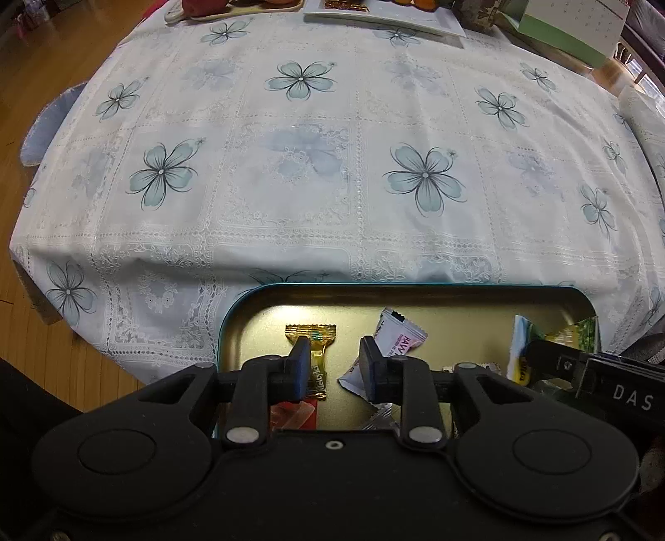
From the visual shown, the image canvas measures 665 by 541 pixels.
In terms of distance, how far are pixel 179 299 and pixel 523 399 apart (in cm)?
27.2

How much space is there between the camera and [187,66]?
12.16 inches

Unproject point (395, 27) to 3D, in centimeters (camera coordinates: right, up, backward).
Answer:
(9.0, 37.2, -35.9)

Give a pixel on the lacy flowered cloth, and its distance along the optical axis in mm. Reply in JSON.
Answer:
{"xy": [333, 167], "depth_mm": 267}

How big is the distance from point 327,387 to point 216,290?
126 mm

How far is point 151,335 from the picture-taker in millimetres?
258

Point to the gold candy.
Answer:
(315, 354)

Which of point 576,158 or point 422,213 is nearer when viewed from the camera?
point 422,213

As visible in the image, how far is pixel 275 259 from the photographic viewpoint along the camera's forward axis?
238 mm

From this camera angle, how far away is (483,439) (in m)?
0.05

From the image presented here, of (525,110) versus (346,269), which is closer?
(346,269)

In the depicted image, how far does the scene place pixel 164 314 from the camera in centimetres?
26.0

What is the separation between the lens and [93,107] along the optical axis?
0.29 meters

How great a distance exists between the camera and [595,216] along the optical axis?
0.28m

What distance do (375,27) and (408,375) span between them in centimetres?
47.2

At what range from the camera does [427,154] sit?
276 mm

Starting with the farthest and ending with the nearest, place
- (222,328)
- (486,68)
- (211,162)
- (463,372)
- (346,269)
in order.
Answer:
1. (486,68)
2. (211,162)
3. (346,269)
4. (222,328)
5. (463,372)

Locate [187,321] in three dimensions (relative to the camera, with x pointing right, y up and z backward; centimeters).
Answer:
(-13.5, -4.6, -25.7)

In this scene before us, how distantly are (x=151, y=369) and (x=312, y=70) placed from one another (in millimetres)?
368

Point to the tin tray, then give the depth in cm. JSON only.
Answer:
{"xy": [233, 316], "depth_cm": 19.9}
